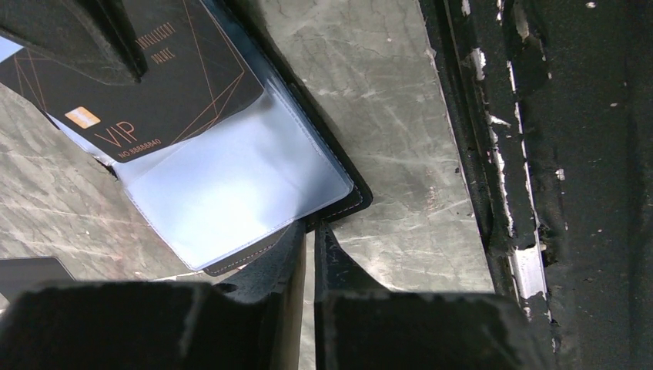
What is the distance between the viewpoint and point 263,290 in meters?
0.070

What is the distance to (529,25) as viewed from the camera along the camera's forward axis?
97 millimetres

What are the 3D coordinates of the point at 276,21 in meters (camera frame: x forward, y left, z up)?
(0.112, 0.017, 0.056)

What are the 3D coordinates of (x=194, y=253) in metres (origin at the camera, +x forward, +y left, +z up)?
(0.159, 0.063, -0.032)

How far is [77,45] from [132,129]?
0.038 m

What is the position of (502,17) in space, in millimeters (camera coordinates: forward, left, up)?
(98, -53, 50)

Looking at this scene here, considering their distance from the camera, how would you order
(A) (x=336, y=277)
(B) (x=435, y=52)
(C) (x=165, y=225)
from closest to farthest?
(A) (x=336, y=277)
(B) (x=435, y=52)
(C) (x=165, y=225)

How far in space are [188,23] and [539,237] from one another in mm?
150

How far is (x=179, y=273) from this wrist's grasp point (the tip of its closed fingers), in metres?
0.097

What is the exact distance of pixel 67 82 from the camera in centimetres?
11.6

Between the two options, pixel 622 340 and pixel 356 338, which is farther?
pixel 622 340

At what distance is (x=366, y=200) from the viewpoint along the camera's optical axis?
0.141 meters

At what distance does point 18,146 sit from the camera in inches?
6.62

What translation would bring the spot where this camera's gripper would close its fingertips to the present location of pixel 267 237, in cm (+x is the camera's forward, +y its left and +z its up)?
(0.1, 2.0, -0.5)

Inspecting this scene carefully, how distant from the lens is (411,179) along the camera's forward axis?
132 millimetres

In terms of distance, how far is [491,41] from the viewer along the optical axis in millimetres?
101

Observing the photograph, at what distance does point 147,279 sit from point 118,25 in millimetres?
156

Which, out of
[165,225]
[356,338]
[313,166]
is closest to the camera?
[356,338]

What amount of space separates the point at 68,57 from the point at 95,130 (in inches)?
1.47

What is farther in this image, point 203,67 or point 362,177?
point 362,177

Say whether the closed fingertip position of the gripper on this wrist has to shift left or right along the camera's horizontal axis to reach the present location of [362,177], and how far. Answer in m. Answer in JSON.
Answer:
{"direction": "right", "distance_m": 0.021}

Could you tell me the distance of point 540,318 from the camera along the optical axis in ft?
0.503

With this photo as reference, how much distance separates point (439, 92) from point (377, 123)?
2.4 centimetres

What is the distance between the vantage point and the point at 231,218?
146 mm

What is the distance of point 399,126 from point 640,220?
3.72 inches

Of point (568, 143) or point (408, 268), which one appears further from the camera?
point (408, 268)

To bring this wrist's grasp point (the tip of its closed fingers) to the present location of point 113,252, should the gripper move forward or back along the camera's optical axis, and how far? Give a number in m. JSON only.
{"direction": "forward", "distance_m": 0.047}
